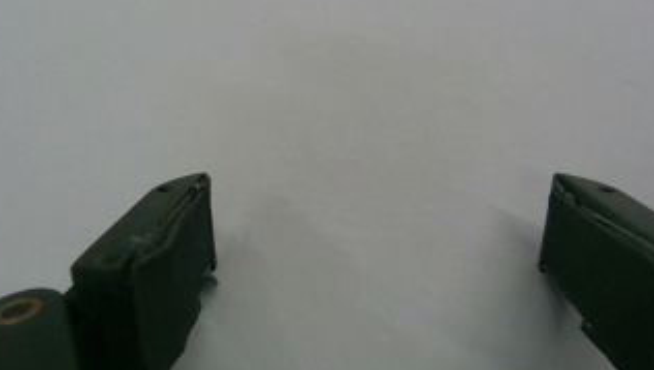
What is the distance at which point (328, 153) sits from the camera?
0.397ft

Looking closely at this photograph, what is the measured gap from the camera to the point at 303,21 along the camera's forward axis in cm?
14.4

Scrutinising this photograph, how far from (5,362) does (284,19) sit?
0.12 meters

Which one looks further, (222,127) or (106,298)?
(222,127)

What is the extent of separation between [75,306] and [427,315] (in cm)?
7.0

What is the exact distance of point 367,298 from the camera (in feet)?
0.34

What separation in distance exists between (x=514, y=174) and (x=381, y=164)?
0.114 feet

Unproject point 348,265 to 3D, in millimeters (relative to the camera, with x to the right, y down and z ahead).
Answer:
(5, 19, 107)

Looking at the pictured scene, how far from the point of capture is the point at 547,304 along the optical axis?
101 mm

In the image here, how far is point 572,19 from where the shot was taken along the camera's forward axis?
0.14 meters

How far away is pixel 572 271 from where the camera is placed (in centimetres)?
8.0

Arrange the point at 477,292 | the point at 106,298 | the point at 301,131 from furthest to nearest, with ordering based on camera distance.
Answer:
the point at 301,131 → the point at 477,292 → the point at 106,298

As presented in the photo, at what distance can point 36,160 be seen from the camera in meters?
0.12

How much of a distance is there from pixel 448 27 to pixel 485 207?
6.3 centimetres

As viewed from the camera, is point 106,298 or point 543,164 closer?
point 106,298

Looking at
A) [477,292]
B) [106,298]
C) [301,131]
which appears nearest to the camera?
[106,298]

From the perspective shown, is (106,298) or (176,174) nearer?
(106,298)

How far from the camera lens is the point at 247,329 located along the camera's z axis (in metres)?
0.10

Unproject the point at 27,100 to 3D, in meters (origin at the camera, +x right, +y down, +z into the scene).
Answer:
(-0.088, -0.025, 0.133)

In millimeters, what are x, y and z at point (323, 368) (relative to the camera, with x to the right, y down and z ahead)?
(-1, 39, 97)

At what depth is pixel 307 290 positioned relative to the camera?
10.4cm
